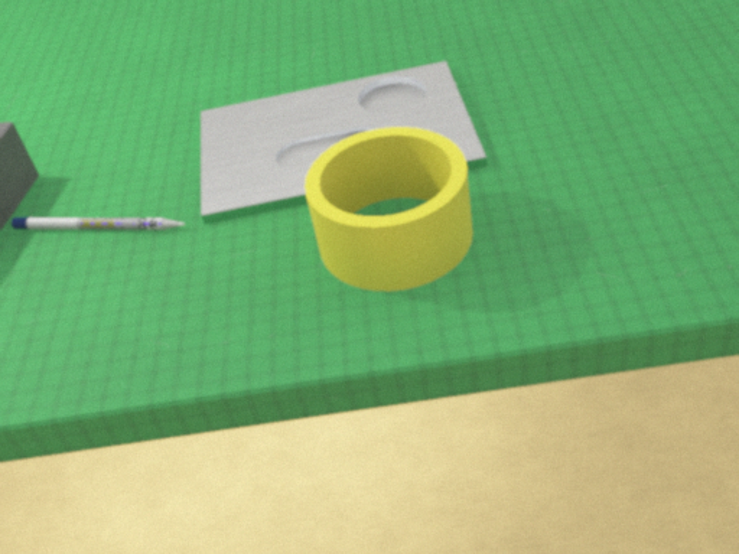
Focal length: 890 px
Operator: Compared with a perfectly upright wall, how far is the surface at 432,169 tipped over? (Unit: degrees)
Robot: approximately 0°
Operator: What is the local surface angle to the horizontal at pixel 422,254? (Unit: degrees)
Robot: approximately 90°
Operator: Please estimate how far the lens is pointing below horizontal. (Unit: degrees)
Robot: approximately 43°
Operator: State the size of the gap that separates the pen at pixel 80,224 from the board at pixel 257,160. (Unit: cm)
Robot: approximately 1.1 centimeters
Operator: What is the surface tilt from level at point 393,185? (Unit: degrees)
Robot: approximately 90°
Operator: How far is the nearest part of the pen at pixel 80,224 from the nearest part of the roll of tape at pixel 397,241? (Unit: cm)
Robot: approximately 9.2 centimeters
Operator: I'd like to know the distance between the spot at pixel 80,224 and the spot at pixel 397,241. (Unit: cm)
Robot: approximately 23.1 centimeters
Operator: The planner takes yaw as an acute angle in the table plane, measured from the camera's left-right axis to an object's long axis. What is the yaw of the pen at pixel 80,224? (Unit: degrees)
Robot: approximately 10°
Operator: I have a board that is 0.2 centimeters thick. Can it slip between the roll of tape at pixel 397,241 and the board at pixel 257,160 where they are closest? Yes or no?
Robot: yes
